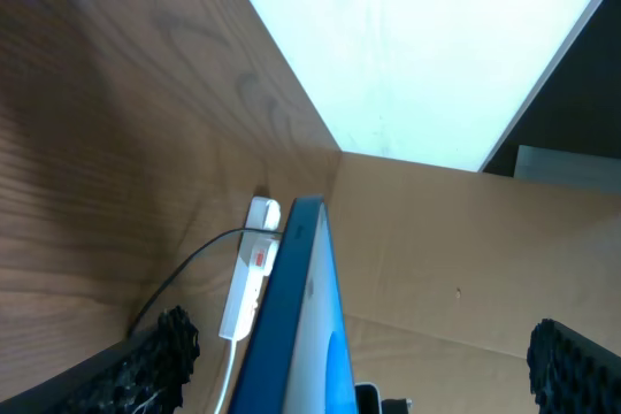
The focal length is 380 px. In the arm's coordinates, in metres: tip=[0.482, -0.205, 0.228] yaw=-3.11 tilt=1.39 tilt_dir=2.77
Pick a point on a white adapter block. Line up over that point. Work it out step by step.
White adapter block: at (260, 246)
Spot straight below the gripper: left of the image
Offset right in the image ≈ 0.227 m
Offset up in the image ≈ -0.332 m
Image right, in the arm's axes = (cos(yaw), sin(yaw)) = (cos(-3.11), sin(-3.11)) = (-1.000, -0.032)
Image up, in the arm's axes = (-sin(yaw), cos(yaw)) = (0.032, -1.000)
Move = offset right × image right + offset up × image up = 0.227 × (-1.000, -0.032) + (-0.332) × (0.032, -1.000) = (-0.238, 0.325) m
Goal = tip + move = (0.482, -0.205) + (-0.238, 0.325) = (0.244, 0.120) m
Length of the move = √((-0.238)² + 0.325²) = 0.403 m
Lined up before the move (within 0.02 m)? 0.403 ≥ 0.02, so no
